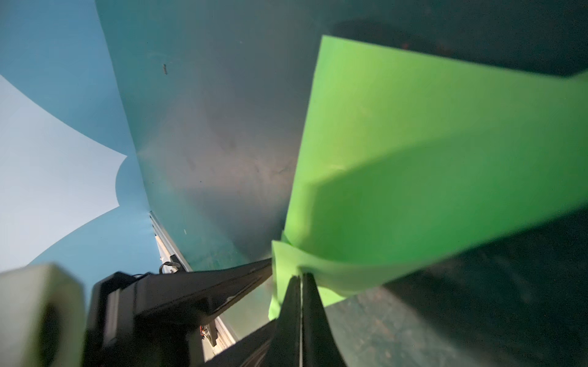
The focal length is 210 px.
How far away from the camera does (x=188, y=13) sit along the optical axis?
0.153m

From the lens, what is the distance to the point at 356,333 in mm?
112

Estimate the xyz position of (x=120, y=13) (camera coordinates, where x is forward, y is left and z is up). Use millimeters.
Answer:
(302, 257, 217)

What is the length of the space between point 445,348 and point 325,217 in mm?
65

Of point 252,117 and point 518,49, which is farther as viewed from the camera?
point 252,117

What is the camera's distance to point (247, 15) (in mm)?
109

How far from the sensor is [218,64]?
0.140 m

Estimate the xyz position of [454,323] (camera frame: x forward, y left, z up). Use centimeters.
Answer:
(7.5, -5.8, -5.2)

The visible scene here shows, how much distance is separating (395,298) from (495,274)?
3.9cm

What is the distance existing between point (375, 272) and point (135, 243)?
0.747m

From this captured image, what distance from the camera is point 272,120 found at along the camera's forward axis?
116 millimetres

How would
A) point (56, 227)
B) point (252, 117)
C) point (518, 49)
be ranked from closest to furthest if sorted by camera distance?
1. point (518, 49)
2. point (252, 117)
3. point (56, 227)

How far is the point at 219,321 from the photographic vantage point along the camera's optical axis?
32.5cm

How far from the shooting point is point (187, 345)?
0.131 metres

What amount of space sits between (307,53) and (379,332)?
0.127 meters

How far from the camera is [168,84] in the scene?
0.724 feet

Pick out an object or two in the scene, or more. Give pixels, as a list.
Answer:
- part-folded green paper (413, 143)

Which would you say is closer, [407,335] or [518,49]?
[518,49]
